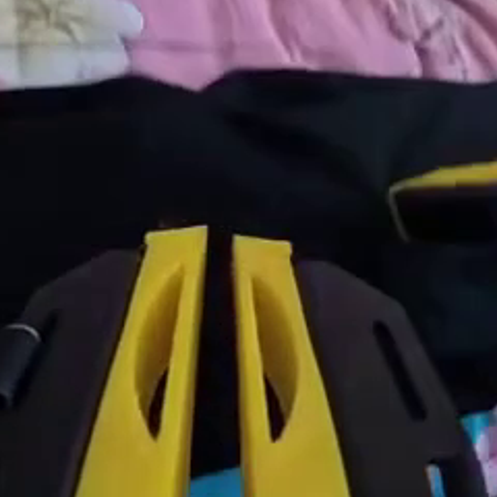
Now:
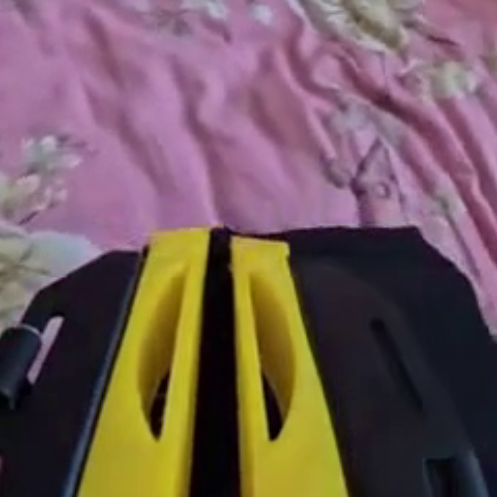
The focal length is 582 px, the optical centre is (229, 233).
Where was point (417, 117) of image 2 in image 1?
[482, 14]
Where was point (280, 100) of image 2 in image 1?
out of view
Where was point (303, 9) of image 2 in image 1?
out of view
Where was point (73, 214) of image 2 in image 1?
out of view
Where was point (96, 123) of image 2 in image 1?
out of view
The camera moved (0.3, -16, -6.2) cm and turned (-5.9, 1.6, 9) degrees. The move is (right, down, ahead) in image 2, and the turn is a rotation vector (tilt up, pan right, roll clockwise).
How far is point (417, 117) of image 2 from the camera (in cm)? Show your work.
Same point in image 1: (482, 14)
Lens distortion: too large to triangulate
Estimated depth ≈ 50.3 cm
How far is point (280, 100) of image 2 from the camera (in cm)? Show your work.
Same point in image 1: out of view, so can't triangulate
Estimated depth ≈ 47.6 cm
